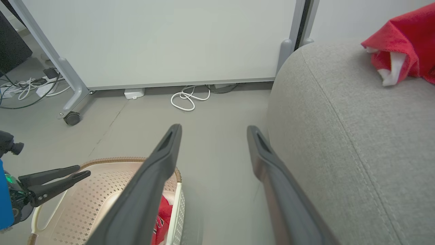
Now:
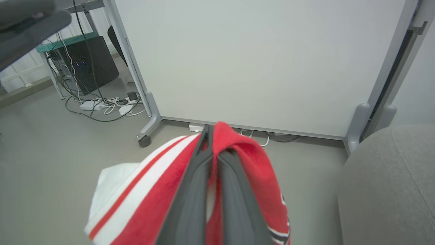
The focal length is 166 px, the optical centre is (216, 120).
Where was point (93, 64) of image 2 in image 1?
out of view
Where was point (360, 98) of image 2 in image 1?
[281, 36]
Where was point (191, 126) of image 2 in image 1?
[127, 93]
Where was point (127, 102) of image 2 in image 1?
[46, 81]
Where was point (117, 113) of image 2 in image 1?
[35, 96]
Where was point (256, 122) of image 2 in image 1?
[194, 76]
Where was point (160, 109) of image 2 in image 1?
[85, 79]
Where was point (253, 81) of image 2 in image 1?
[180, 27]
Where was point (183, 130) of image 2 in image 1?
[119, 100]
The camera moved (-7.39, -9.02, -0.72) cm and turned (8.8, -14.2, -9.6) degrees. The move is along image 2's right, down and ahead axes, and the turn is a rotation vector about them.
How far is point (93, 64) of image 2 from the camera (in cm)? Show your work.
In image 1: out of view, so can't triangulate
Estimated depth ~ 164.1 cm
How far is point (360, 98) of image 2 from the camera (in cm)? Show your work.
In image 1: (281, 36)
Lens distortion: too large to triangulate
Estimated depth ~ 56.2 cm
